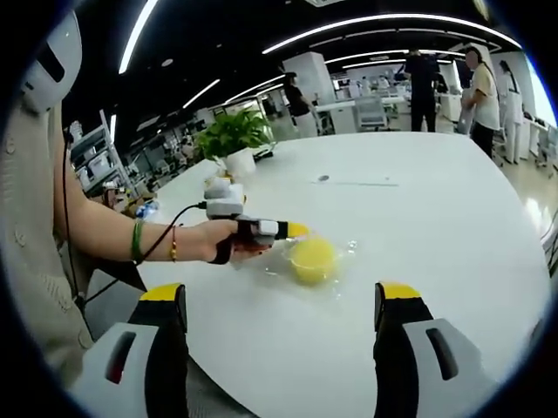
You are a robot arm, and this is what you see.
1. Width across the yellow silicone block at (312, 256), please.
7.4 centimetres.
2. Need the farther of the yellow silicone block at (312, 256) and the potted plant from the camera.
The potted plant.
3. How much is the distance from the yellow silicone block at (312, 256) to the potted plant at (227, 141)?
61.2 centimetres.
